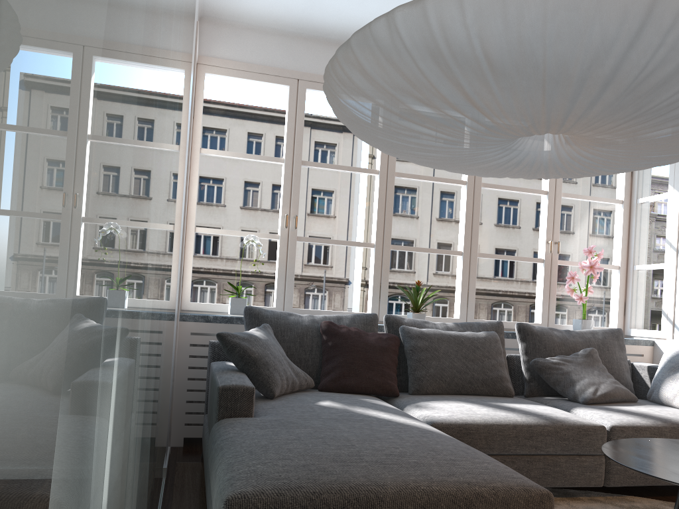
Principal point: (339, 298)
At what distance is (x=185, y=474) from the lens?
3.02 m

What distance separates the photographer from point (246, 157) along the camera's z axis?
400 centimetres

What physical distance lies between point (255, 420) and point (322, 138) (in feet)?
192

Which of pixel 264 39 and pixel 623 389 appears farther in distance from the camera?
pixel 264 39

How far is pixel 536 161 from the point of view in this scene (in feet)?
6.78

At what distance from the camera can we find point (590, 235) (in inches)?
1966

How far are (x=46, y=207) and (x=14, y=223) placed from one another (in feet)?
0.18

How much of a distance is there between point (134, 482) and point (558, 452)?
2328mm

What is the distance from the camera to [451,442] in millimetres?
2152

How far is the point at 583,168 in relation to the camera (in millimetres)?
2076

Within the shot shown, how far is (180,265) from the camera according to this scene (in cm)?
340

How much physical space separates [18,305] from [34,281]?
0.03 meters

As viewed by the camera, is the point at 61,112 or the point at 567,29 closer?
the point at 61,112

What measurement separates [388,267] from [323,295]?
54.0 meters

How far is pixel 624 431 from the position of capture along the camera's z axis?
115 inches

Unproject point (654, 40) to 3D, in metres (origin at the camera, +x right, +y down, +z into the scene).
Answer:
(0.69, -0.56, 1.28)

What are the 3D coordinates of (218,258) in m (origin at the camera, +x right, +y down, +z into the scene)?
(-12.31, -4.05, 59.67)

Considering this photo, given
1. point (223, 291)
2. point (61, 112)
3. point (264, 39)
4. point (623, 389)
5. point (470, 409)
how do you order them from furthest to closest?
point (223, 291), point (264, 39), point (623, 389), point (470, 409), point (61, 112)

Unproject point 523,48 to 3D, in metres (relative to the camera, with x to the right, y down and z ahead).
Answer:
(0.42, -0.57, 1.34)

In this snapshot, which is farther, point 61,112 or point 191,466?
point 191,466

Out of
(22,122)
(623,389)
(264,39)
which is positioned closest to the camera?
(22,122)

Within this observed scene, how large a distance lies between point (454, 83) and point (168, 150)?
74 centimetres

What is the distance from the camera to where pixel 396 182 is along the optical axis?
180 feet
